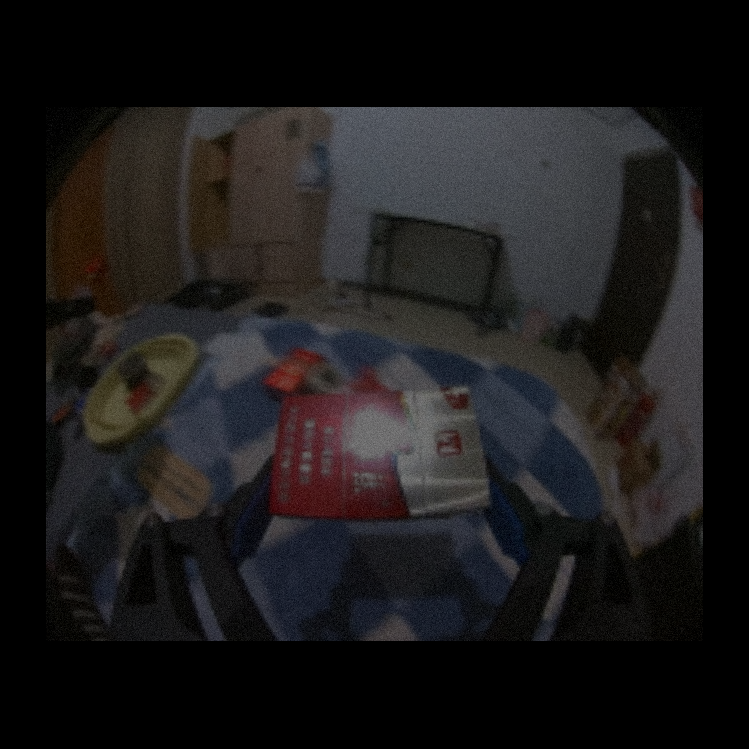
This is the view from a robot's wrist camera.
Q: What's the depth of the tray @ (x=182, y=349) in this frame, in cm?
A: 42
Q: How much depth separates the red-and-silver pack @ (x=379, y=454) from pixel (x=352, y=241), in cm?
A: 185
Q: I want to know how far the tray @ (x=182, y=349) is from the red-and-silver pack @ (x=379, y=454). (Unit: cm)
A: 54
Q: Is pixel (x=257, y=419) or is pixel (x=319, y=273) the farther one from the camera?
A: pixel (x=319, y=273)
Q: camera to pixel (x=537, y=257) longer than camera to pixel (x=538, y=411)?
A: yes
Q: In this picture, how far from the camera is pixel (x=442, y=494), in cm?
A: 8
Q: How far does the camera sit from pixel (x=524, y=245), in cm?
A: 151
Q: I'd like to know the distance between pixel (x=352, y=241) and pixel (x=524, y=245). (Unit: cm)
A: 144
